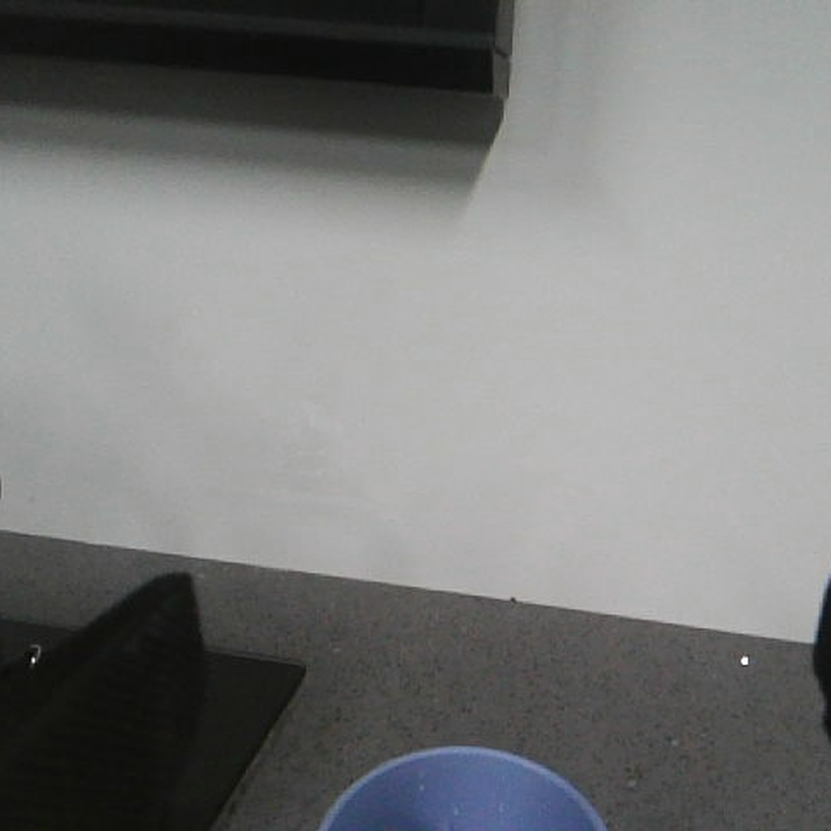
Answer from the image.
### Identify whether the end effector should move up or down in the wrist image to point at the black range hood.
up

### Can you see if the black range hood is left of the fingertips? Return a boolean.
true

### In the approach direction, what's the distance between the fingertips and the black range hood?
33.4 cm

